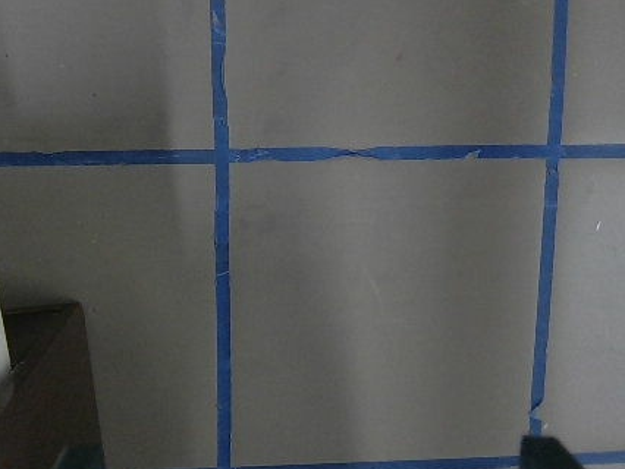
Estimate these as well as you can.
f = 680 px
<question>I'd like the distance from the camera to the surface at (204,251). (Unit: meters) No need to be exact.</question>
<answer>0.48</answer>
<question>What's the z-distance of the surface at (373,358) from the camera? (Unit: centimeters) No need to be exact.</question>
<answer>52</answer>
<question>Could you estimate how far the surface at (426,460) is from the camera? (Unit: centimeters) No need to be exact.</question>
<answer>54</answer>
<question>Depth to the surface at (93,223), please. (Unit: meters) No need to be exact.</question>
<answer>0.47</answer>
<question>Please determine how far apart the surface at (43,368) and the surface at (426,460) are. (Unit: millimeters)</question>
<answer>304</answer>
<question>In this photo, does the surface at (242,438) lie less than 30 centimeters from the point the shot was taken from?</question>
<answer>no</answer>
